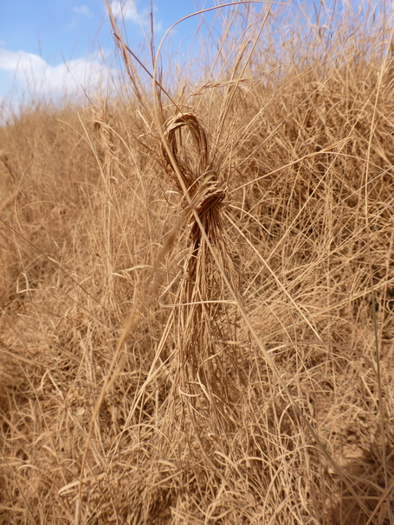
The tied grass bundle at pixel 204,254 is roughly 11.3 centimetres across.
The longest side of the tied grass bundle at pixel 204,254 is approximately 62.0 centimetres.
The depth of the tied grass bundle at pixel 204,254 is 55.6 centimetres.
